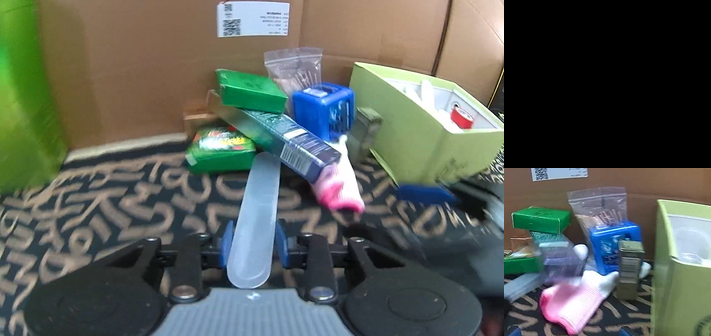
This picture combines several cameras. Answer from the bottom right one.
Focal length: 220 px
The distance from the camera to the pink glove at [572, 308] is 0.195 m.
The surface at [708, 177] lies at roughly 0.270 m from the camera.
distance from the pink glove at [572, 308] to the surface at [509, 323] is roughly 0.064 m
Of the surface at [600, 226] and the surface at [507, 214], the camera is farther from the surface at [507, 214].
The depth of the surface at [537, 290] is 0.242 m.
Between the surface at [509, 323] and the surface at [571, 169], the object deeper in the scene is the surface at [571, 169].
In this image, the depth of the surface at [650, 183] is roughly 0.284 m.
